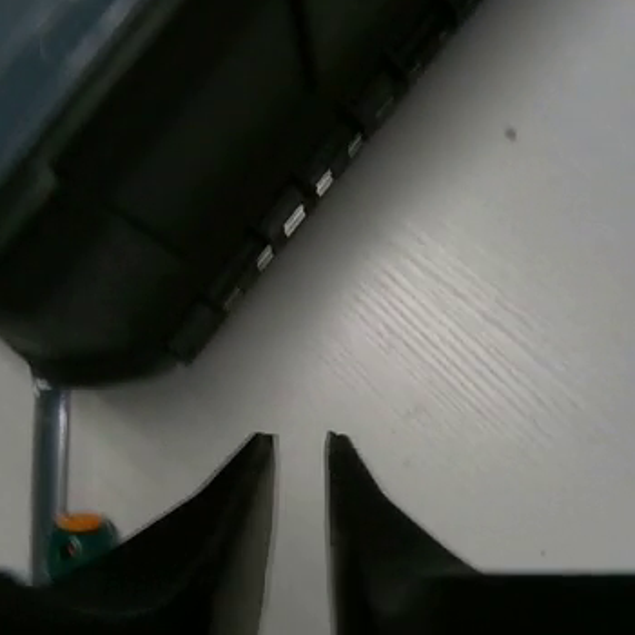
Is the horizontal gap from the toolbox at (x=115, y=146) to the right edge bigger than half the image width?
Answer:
yes
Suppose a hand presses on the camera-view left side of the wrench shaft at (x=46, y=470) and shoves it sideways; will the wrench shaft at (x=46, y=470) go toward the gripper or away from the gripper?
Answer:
toward the gripper
